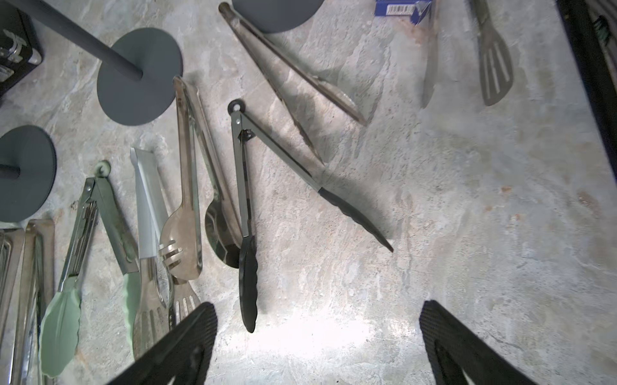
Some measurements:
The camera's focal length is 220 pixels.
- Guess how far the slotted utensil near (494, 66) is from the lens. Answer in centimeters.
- around 24.1 cm
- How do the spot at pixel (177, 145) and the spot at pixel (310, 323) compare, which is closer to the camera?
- the spot at pixel (310, 323)
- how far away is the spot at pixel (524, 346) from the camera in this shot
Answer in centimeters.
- around 21.0 cm
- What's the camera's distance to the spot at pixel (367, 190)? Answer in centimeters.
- around 25.0 cm
